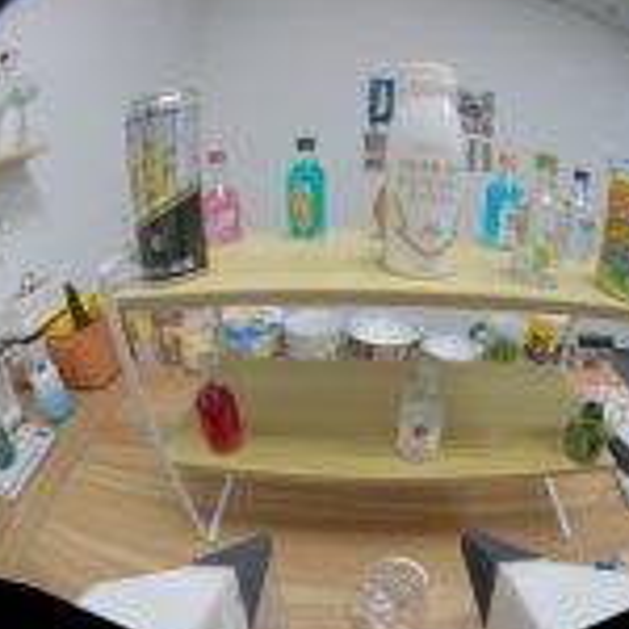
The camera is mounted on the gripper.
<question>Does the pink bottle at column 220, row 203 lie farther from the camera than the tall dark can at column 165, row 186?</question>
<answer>yes</answer>
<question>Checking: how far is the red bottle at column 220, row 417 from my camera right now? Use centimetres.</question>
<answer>approximately 30.9 cm</answer>
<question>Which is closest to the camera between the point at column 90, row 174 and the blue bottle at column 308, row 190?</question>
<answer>the blue bottle at column 308, row 190</answer>
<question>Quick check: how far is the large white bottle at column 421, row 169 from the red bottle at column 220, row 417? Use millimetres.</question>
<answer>approximately 254 mm</answer>
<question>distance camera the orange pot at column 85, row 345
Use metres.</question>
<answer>approximately 0.665 m</answer>
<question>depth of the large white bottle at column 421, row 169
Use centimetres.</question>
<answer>approximately 20.7 cm</answer>
